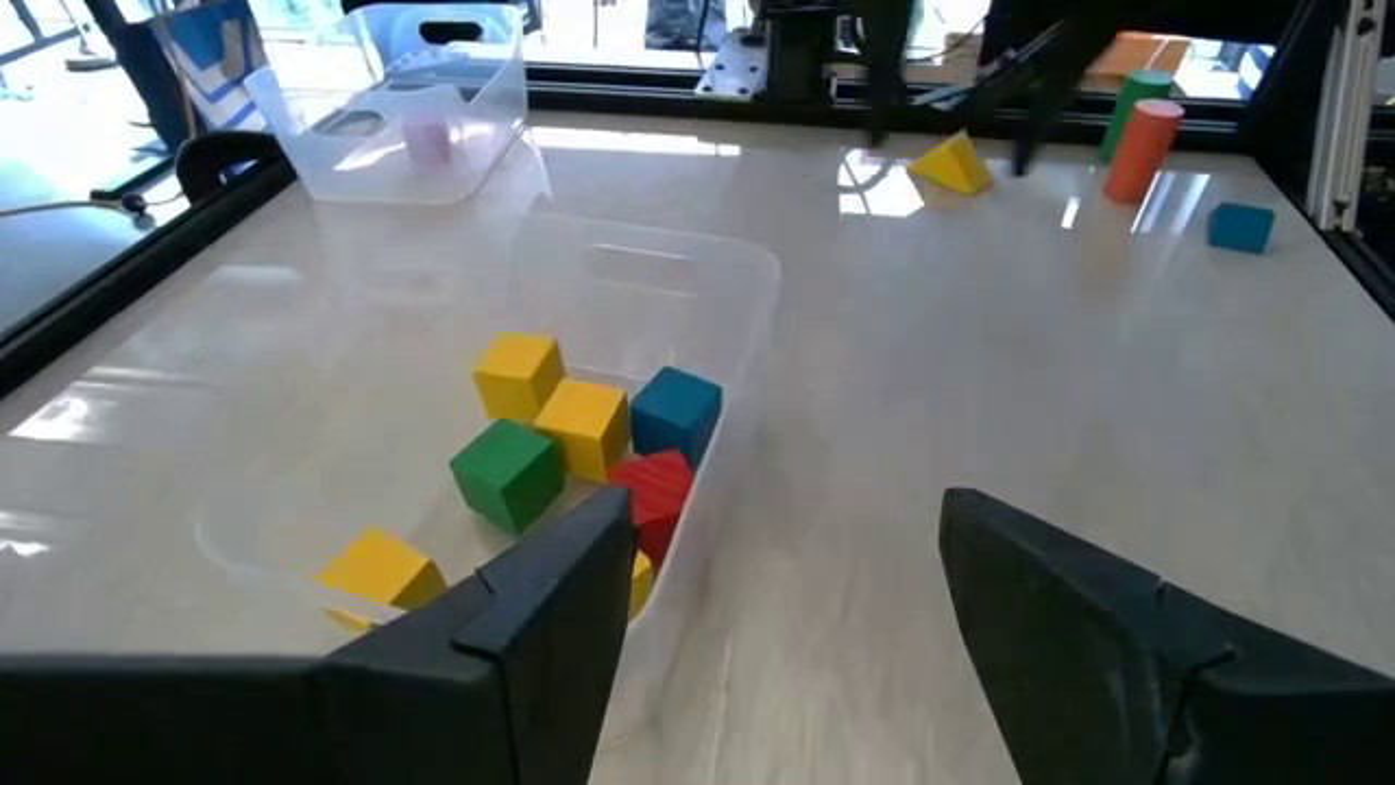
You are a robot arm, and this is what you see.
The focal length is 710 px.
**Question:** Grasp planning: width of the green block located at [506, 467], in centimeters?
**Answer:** 4.1 centimeters

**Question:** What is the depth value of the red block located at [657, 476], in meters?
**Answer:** 0.269 meters

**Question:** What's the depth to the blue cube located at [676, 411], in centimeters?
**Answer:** 29.4 centimeters

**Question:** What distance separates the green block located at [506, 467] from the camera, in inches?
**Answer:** 10.7 inches

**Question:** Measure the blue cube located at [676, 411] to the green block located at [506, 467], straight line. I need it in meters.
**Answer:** 0.072 meters

